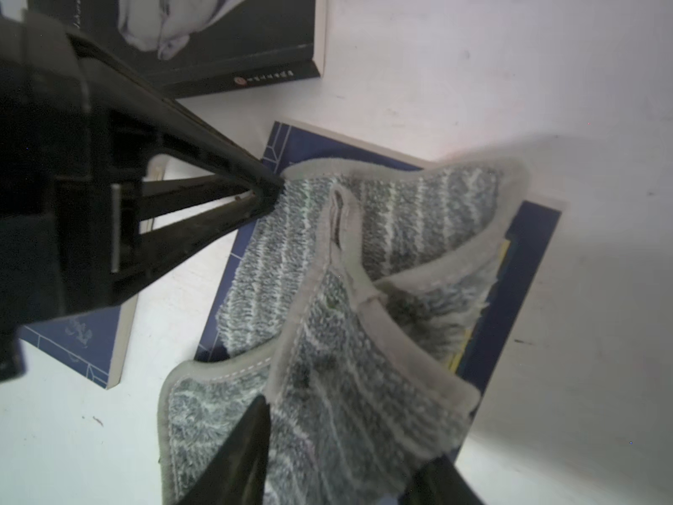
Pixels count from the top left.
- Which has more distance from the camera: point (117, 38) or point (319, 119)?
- Point (117, 38).
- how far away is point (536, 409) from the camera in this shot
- 12 centimetres.
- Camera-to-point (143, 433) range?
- 17 centimetres.
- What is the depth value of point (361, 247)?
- 11 centimetres.
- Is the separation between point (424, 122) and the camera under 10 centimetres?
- No.
